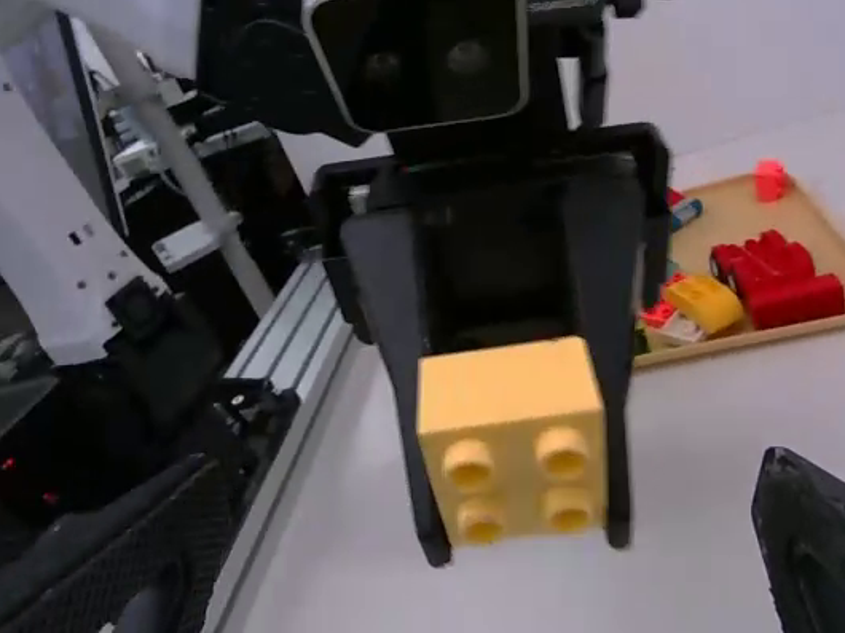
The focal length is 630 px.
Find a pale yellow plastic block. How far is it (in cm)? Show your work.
Pixel: (510, 426)
Opposite edges: (500, 348), (525, 533)
Size in the image = √((525 - 500)² + (533 - 348)²) = 187 px
True size ≈ 3.4 cm
Distance = focal length × true size / size in the image = 630 × 3.4 / 187 = 11.5 cm
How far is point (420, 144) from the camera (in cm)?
18.6
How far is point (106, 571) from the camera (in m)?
0.067
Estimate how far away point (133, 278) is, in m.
0.388
